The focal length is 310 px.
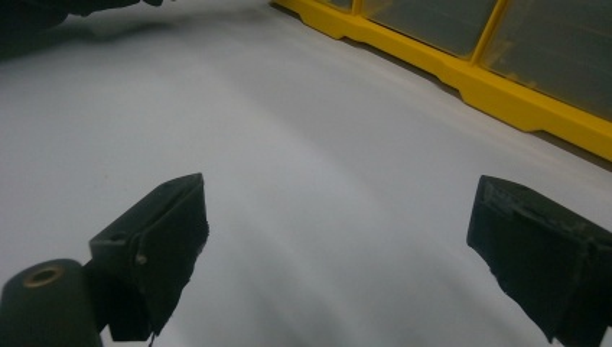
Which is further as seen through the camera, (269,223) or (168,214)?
(269,223)

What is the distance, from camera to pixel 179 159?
0.686ft

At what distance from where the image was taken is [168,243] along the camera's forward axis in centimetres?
7.1

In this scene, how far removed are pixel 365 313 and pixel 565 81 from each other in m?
0.20

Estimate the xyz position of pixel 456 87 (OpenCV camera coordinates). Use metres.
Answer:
(0.121, -0.068, 0.250)

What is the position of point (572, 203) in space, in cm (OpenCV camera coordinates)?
(16.2, 1.8, 18.9)

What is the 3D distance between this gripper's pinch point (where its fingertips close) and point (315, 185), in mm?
83

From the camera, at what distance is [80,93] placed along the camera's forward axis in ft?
0.84

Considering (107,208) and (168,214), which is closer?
(168,214)

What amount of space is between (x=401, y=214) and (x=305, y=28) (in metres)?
0.24

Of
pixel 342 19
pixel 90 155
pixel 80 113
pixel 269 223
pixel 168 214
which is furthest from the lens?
pixel 342 19

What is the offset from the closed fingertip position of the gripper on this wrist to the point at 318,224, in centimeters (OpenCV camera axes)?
(-0.2, 2.3, 6.5)

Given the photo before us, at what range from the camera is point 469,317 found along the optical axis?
14.5 centimetres

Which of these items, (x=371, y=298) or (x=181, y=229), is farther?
(x=371, y=298)

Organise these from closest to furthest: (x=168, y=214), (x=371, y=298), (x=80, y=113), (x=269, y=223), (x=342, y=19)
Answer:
(x=168, y=214), (x=371, y=298), (x=269, y=223), (x=80, y=113), (x=342, y=19)

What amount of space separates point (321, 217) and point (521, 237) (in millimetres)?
116

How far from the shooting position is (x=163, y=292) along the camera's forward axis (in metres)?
0.07

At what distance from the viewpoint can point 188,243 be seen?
81 mm

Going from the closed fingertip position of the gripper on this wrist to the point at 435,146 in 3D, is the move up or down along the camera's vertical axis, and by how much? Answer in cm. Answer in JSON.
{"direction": "up", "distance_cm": 2.5}

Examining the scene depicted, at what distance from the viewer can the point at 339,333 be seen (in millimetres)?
141

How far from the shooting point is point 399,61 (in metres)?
0.29

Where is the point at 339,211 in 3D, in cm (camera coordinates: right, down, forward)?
(2.0, 2.3, 18.3)

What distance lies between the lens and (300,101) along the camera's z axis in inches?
9.87

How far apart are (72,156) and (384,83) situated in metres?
0.24

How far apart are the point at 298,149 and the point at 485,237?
0.15 m

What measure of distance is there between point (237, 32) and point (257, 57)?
5.6 centimetres

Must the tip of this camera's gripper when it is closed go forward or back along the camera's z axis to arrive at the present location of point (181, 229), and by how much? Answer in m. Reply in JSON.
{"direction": "back", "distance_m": 0.035}
